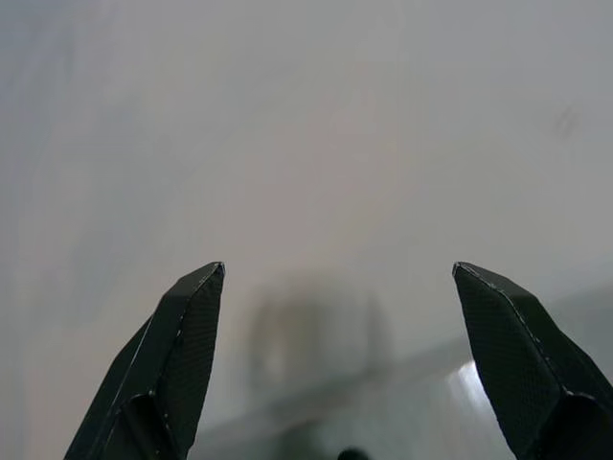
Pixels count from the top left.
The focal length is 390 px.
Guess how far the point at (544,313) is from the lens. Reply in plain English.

7.7 centimetres from the camera.

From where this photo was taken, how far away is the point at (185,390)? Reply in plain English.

Somewhere near 7.6 centimetres.

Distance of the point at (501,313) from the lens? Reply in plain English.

That's 8.1 centimetres.

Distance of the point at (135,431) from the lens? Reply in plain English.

6.5 centimetres from the camera.

